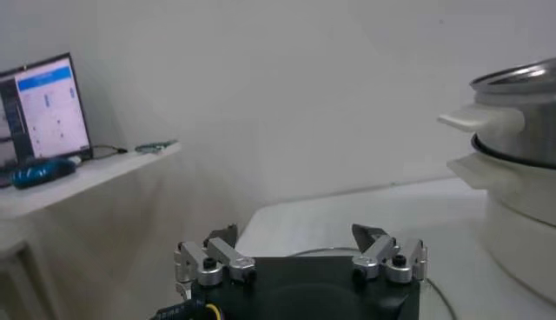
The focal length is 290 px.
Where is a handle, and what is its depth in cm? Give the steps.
Location: (481, 119)
Endpoints: (442, 115), (524, 123)
Apparent span = √((524 - 442)² + (123 - 115)²) = 82 px
Real span ≈ 8.1 cm
Depth = focal length · real span / apparent span = 290 · 8.1 / 82 = 28.6 cm
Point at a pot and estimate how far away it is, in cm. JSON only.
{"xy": [510, 116], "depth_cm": 25.2}
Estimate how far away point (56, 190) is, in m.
0.356
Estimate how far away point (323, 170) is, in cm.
67.7
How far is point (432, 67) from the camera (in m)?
0.580
